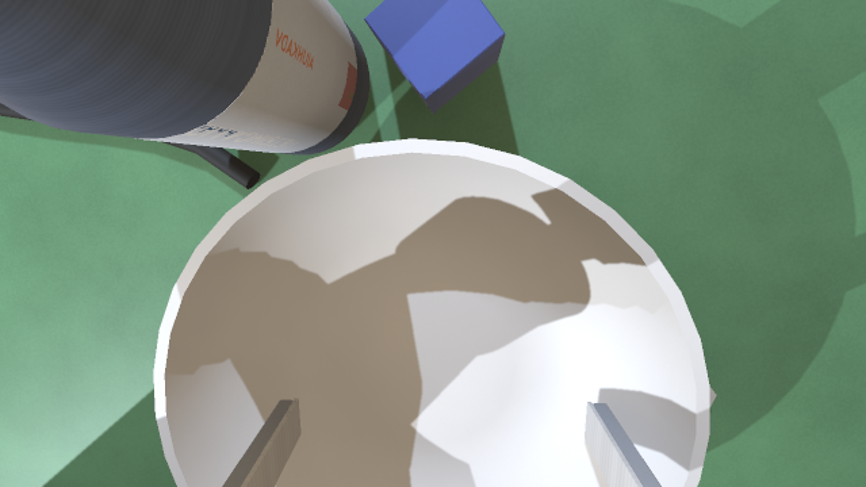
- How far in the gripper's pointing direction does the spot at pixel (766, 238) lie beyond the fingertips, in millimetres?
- 14 mm more.
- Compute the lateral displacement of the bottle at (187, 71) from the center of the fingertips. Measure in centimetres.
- It's 3.3 cm to the left.
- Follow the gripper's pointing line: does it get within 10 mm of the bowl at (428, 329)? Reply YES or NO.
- NO
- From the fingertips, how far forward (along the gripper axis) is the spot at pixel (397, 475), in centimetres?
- 1.2 cm in the pointing direction.
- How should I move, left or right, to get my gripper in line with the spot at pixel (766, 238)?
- Right, as far as I can tell.
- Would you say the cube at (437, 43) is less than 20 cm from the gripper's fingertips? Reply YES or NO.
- YES
